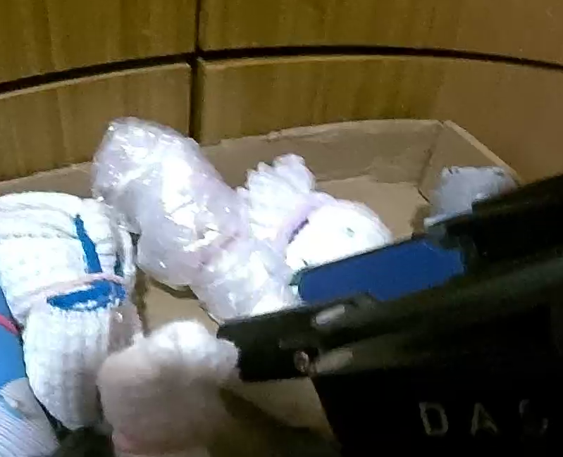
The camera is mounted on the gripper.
Q: How far from the camera would you say the point at (548, 41) is? [cm]
A: around 26.2 cm
Q: Camera distance of the point at (412, 84)? [cm]
A: around 25.0 cm
Q: Could you estimate how far the point at (435, 42) is from the camera? [cm]
A: around 24.1 cm
Q: How far away does the point at (551, 15) sit from the point where this was shot? [cm]
A: around 25.0 cm
Q: please estimate depth for the point at (413, 88)
[cm]
A: around 25.2 cm
Q: Compute the depth of the point at (493, 63) in camera coordinates. [cm]
A: around 26.0 cm
Q: How far is the point at (551, 15) located from the point at (504, 100)? [cm]
A: around 6.0 cm
